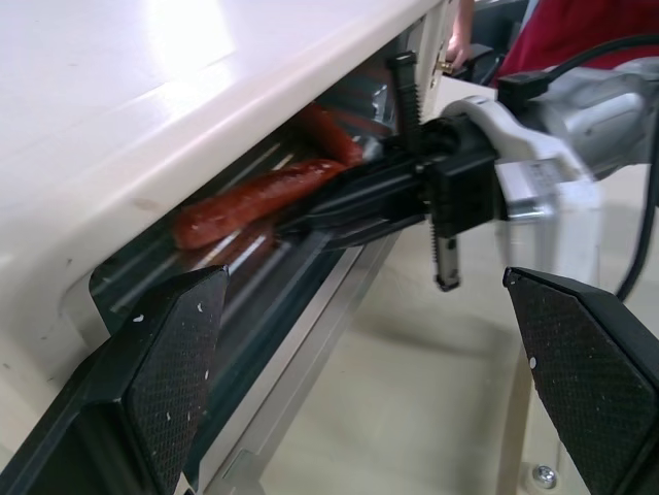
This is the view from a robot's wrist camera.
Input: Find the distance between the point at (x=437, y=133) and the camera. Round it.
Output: around 19 centimetres
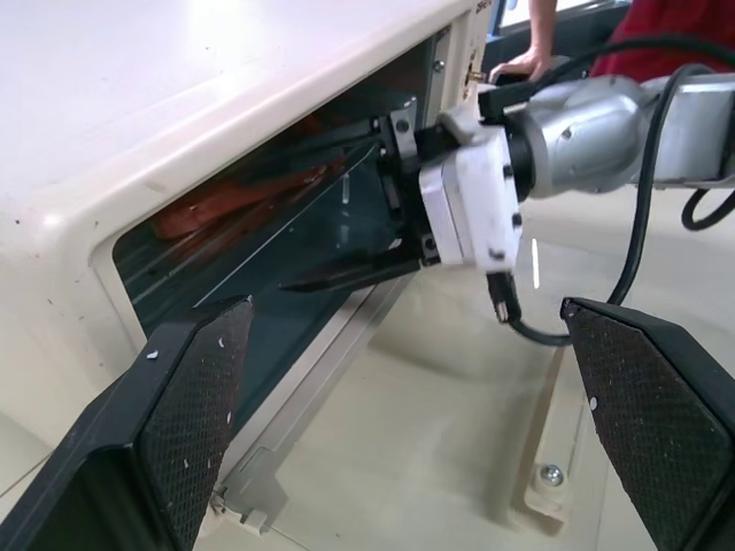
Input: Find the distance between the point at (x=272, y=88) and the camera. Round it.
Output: around 15 centimetres
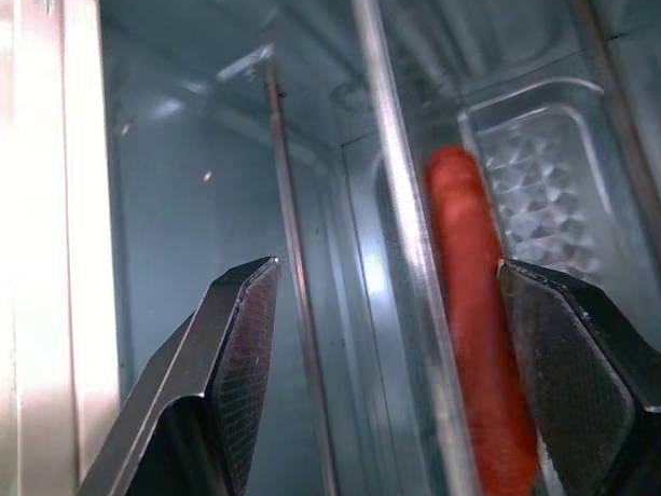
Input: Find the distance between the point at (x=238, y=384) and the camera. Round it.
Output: around 7 centimetres
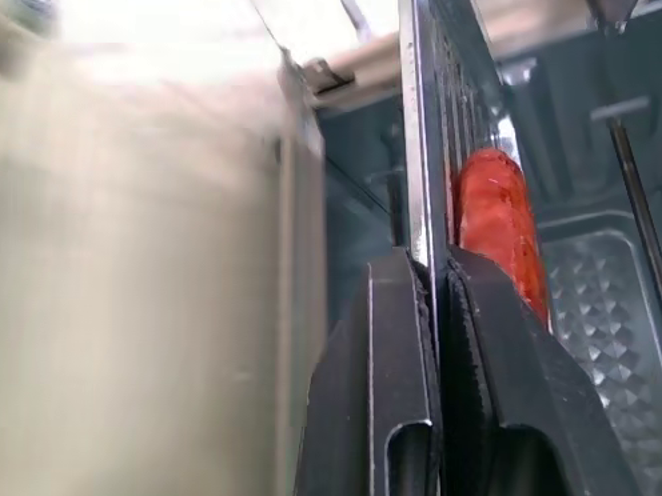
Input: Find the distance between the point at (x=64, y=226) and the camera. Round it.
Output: around 17 centimetres
